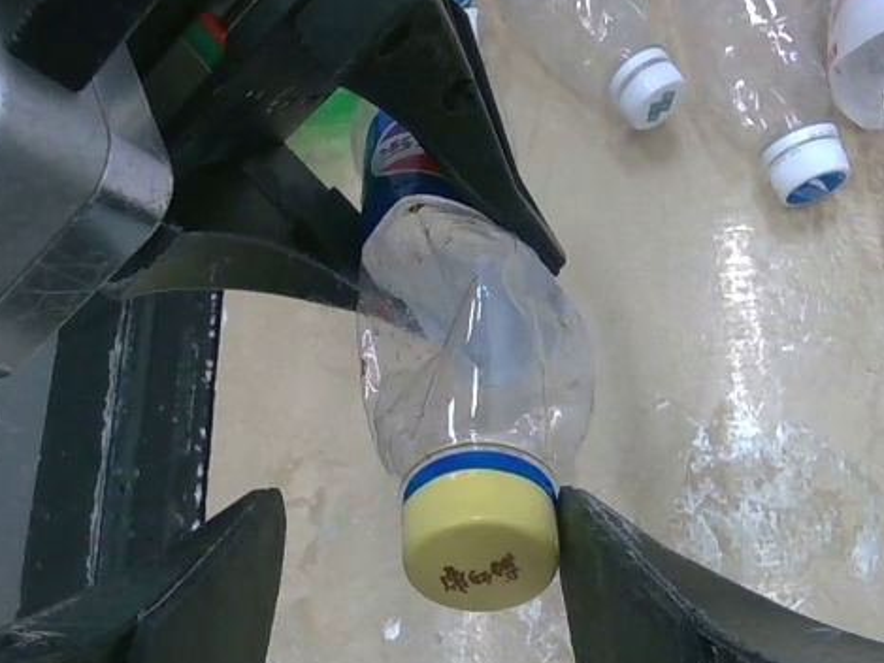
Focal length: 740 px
Are the gripper and the bottle located at [573, 8] aligned to within 48mm? (yes/no) Answer: No.
How far from the tips of my gripper is the blue label located at [398, 168]? Tell me briefly. Answer: Around 101mm to the blue label located at [398, 168].
my fingertips and the yellow cap, less than 10mm apart? (yes/no) Answer: No.
